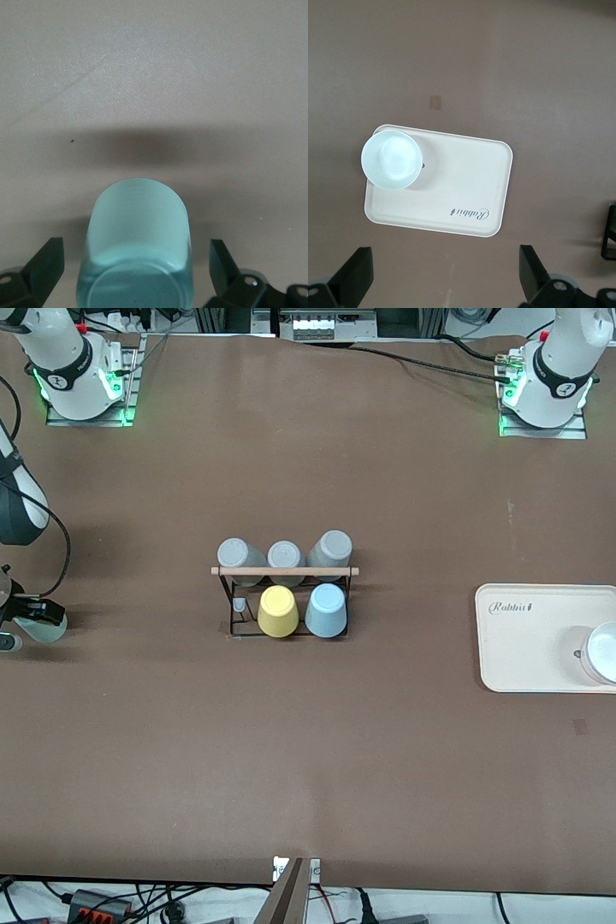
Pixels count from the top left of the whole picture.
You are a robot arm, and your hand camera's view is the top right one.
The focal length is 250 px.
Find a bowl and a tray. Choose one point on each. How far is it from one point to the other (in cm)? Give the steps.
Bowl: at (391, 159), depth: about 52.7 cm
Tray: at (461, 193), depth: about 56.1 cm
Offset across the image: about 16.5 cm
Depth offset = 56.1 - 52.7 = 3.4 cm
Distance = sqrt(offset across the image^2 + depth offset^2) = sqrt(16.5^2 + 3.4^2) = 16.8 cm
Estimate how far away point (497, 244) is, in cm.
58.1
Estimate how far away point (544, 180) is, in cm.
57.0
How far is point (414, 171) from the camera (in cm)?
51.6
